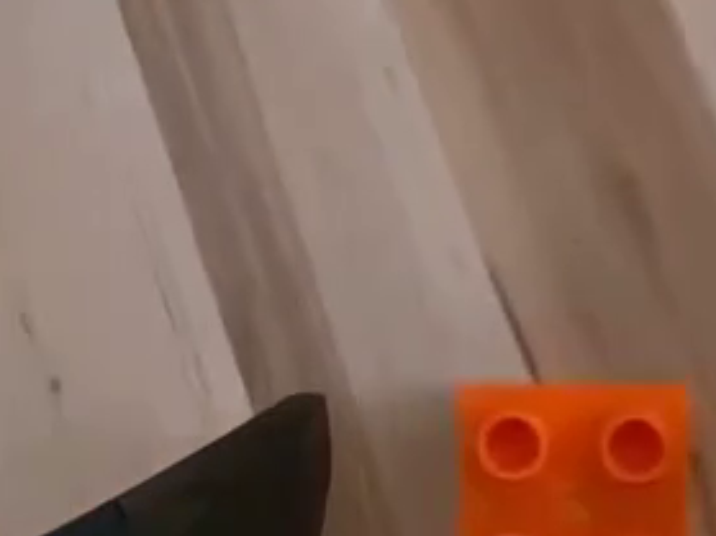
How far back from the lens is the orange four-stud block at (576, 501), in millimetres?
105 millimetres
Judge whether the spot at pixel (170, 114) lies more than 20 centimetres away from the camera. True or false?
false
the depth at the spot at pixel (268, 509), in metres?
0.087 metres
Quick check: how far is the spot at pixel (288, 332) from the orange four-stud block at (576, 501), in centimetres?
5.6 centimetres
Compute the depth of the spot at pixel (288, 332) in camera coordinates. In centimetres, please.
13.9 centimetres
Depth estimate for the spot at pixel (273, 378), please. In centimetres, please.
13.9 centimetres
